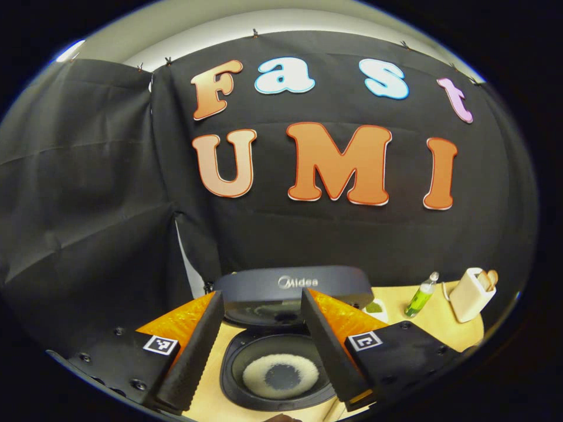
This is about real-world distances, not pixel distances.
The segment joining the spot at pixel column 324, row 181 and the spot at pixel column 247, row 225 has a length of 15.9 inches.
The z-distance from the camera to the spot at pixel column 125, row 213 is 24.3 inches.
From the viewpoint of this photo, the spot at pixel column 324, row 181 is 24.7 inches away.
The actual distance between the spot at pixel column 125, row 213 and the spot at pixel column 356, row 110 is close to 40.8 inches.
In this image, the depth of the spot at pixel column 247, row 225 is roughly 32.4 inches.
The camera is separated from the spot at pixel column 130, row 319 by 22.1 inches.
Of the spot at pixel column 214, row 168 and the spot at pixel column 309, row 157, the shallower in depth is the spot at pixel column 309, row 157.
